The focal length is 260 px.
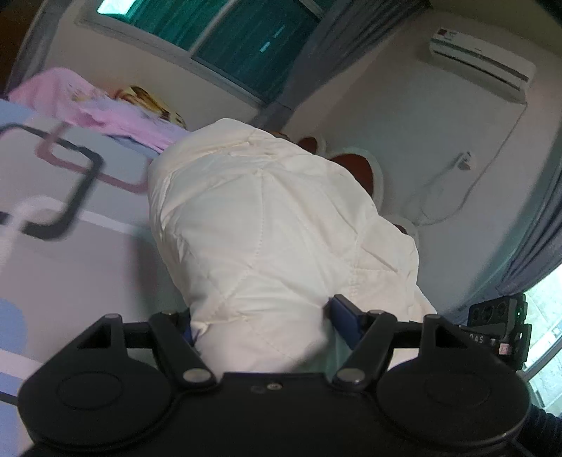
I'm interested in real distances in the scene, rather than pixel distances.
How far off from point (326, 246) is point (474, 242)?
4.501 ft

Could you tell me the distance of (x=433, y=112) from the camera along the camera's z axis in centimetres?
137.3

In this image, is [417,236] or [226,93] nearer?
[417,236]

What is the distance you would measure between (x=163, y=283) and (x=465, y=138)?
1710 millimetres

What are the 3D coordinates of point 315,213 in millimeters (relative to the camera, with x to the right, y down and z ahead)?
(28, -18, 178)

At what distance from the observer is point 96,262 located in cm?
26.8

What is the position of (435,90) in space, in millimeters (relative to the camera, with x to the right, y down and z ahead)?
(1138, -1062, 1374)

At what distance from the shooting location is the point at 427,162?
137.1cm

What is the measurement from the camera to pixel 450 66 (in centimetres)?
126.9

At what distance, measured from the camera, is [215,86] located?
162.6cm

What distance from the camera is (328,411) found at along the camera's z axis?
0.05 metres

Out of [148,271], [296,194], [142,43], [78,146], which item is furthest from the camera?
[142,43]

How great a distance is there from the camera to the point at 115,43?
3.520ft

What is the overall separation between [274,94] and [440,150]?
1313mm

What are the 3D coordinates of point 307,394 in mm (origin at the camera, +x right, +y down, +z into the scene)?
(8, 39, 57)

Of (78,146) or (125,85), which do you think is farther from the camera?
(125,85)

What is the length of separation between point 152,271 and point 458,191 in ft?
5.00

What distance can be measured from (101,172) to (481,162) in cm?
169.1

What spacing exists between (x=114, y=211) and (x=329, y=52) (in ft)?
6.57

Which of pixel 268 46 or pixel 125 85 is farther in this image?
pixel 268 46

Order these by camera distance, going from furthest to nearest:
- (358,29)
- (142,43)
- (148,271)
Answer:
(358,29) > (142,43) > (148,271)

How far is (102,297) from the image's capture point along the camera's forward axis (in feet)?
0.77

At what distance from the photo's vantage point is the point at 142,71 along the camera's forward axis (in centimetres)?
130.5
